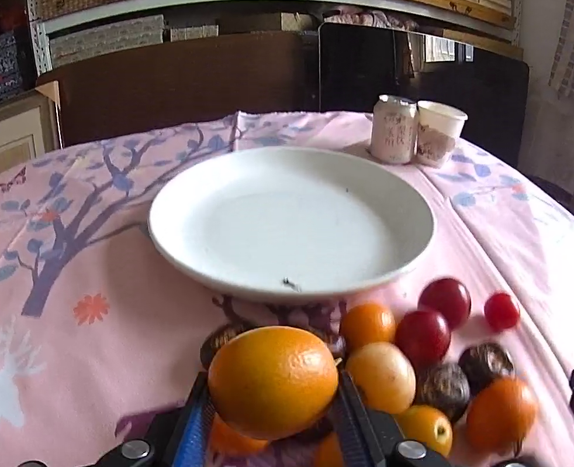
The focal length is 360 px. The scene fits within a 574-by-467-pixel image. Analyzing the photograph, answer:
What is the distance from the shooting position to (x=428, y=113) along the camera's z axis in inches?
17.82

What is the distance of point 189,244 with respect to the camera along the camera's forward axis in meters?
0.30

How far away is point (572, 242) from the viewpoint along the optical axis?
335 mm

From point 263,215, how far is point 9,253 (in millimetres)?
281

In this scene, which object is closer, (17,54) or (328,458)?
(328,458)

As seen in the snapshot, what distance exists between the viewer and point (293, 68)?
111.9cm

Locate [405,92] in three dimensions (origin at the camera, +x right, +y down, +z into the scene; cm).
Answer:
(41.9, -51.2, 116.7)

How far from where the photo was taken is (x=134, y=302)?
0.25m

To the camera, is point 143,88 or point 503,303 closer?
point 503,303

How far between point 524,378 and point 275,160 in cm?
33.8

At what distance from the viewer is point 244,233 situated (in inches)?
12.67

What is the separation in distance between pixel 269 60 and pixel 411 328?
1.09 m

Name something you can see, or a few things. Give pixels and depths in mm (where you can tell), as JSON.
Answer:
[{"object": "paper cup", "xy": [439, 133], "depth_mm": 456}, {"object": "can", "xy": [396, 128], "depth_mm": 460}, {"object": "white plate", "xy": [406, 259]}, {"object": "orange", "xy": [273, 390], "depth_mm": 91}]

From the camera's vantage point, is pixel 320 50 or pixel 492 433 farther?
pixel 320 50

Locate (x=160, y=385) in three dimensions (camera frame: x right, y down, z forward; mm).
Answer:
(-78, 91, 196)

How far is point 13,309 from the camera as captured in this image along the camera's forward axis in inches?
9.37

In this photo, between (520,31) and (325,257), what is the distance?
5.591ft

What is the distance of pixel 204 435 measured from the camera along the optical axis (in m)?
0.09
